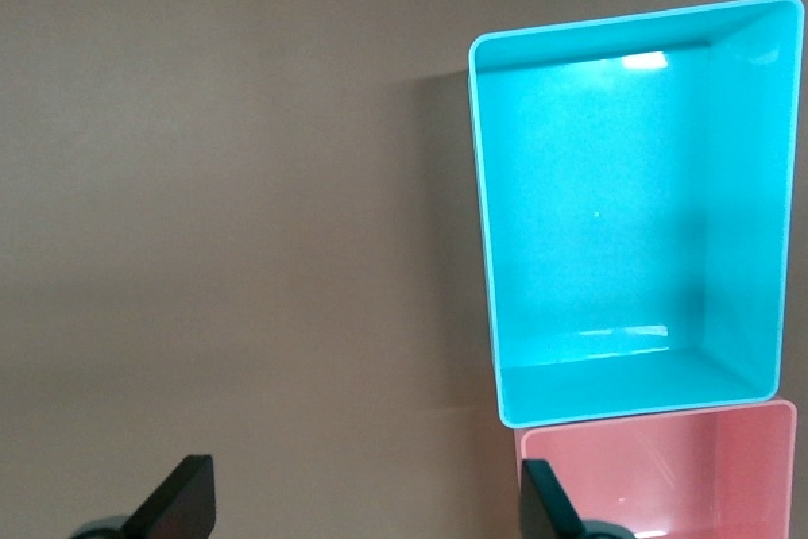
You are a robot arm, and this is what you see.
Operator: Quick one: in the hand's frame, is the blue bin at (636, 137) up or down from the tool line, and how far in cm? Roughly is fine. Digits only. Count down as positive.
Robot: -16
Operator: What's the horizontal offset of the blue bin from the tool tip in this view in cm? Roughly is fine. Digits only. Count right as positive.
Robot: 23
Operator: how much further forward from fingertips to the blue bin
Give it in cm. Roughly is fine. Digits only.
Robot: 35
